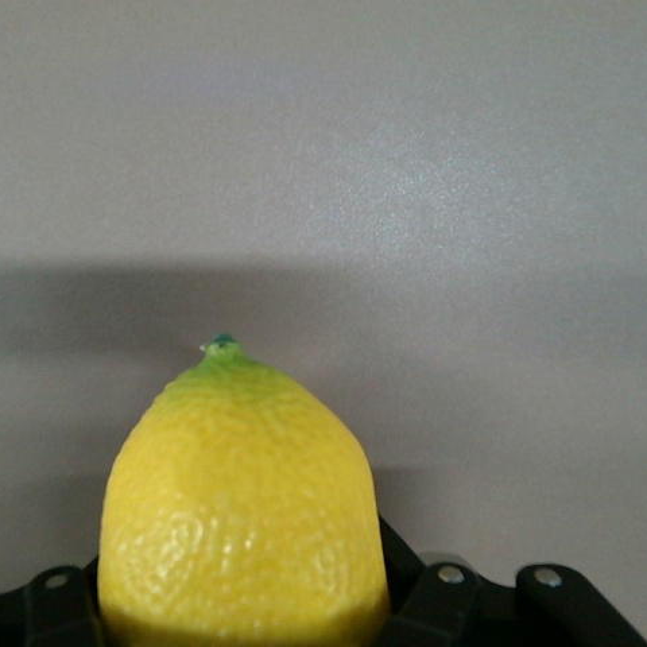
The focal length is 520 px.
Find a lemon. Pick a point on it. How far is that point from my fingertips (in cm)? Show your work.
Where the fingertips would meet: at (265, 515), depth ≈ 16.4 cm
Lemon: at (240, 539), depth ≈ 9.7 cm
Forward = object depth - fingertip depth = 9.7 - 16.4 = -6.7 cm
Right of the fingertips ≈ 0.0 cm
Down from the fingertips ≈ -2.0 cm
Straight-line distance = √(forward² + right² + down²) = √((-6.7)² + 0.0² + (-2.0)²) = 7.0 cm
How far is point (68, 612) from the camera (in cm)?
9.4
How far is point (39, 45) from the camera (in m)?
0.157
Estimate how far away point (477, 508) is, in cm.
17.9
